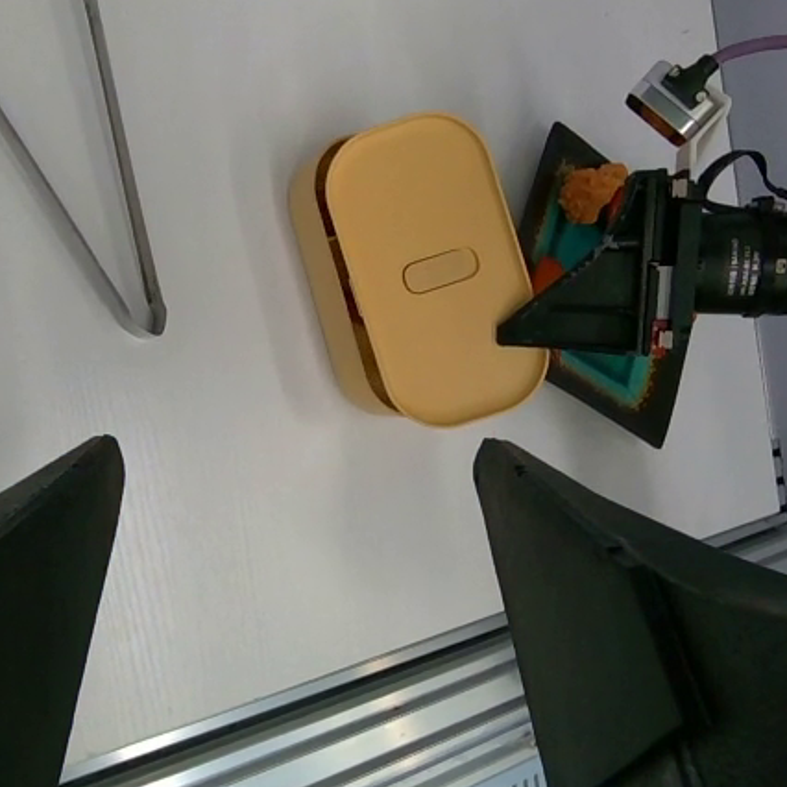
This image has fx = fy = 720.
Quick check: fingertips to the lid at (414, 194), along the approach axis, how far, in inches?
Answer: 11.3 in
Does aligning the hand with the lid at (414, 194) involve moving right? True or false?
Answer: True
